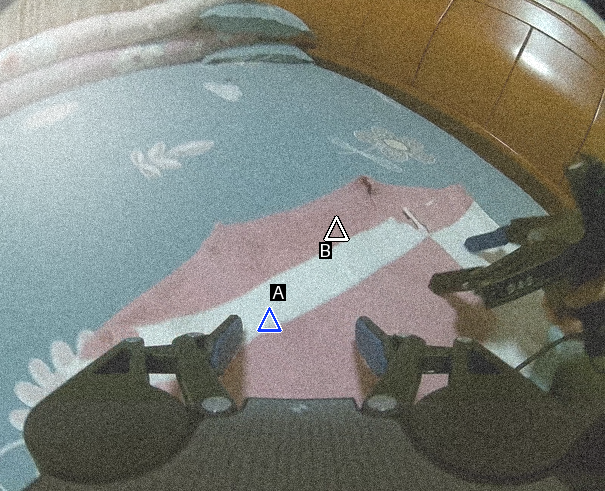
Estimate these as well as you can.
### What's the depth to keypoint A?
Depth: 189 mm.

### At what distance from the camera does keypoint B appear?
Looks like 260 mm.

